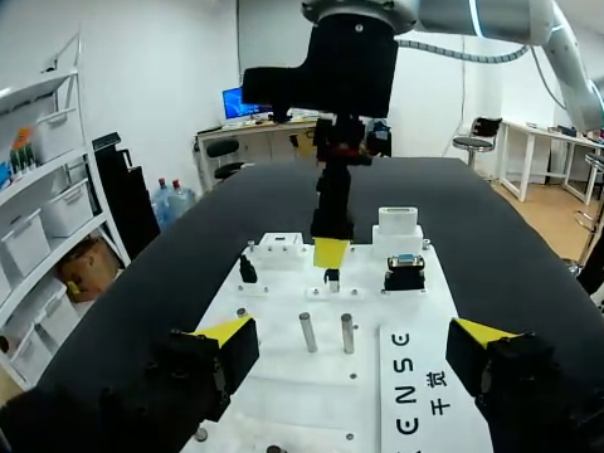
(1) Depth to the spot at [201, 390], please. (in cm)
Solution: 6.4
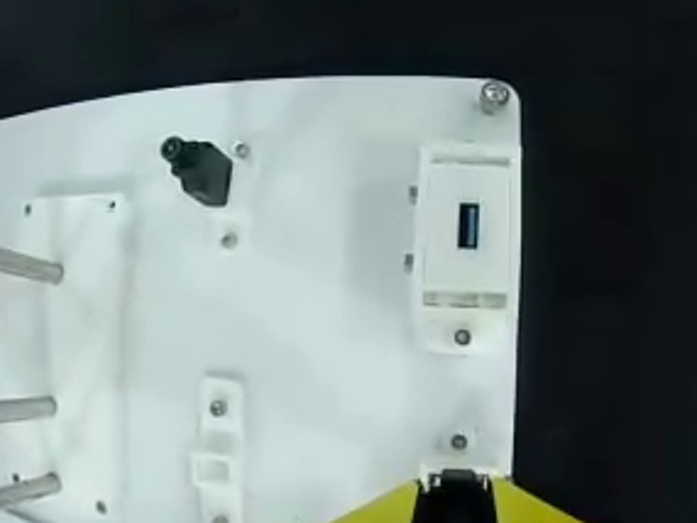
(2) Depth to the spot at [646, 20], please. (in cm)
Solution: 16.1
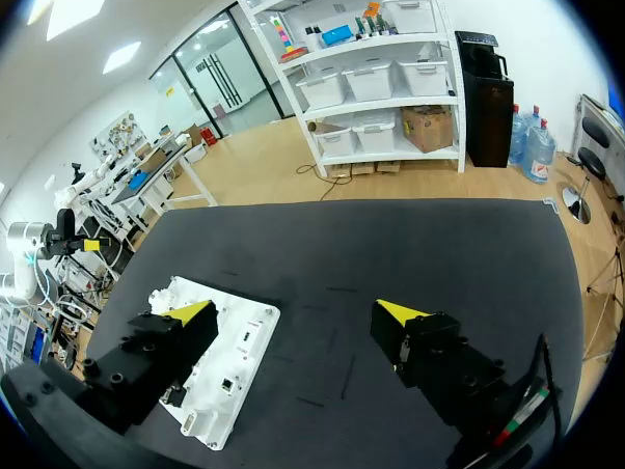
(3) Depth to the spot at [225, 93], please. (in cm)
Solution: 270.0
